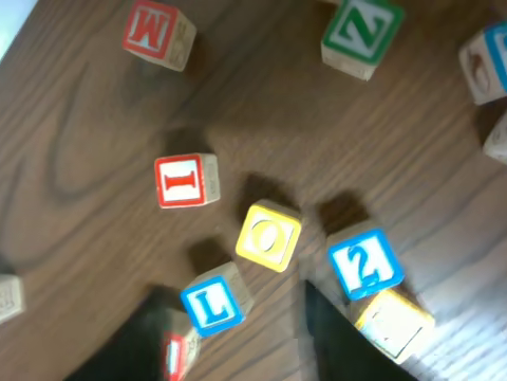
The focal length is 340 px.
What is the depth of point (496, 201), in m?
0.186
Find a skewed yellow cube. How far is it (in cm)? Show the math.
Pixel: (271, 225)
Opposite edges: (243, 224), (295, 245)
Size in pixels = √((295 − 243)² + (245 − 224)²) = 56 px
True size ≈ 3.1 cm
Distance = focal length × true size ÷ size in pixels = 340 × 3.1 ÷ 56 = 18.8 cm
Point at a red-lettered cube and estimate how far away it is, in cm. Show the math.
Pixel: (160, 35)
Opposite edges: (128, 23), (191, 44)
Size in pixels = √((191 − 128)² + (44 − 23)²) = 66 px
True size ≈ 3.9 cm
Distance = focal length × true size ÷ size in pixels = 340 × 3.9 ÷ 66 = 20.1 cm
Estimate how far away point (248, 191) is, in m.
0.222
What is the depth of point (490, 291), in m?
0.189
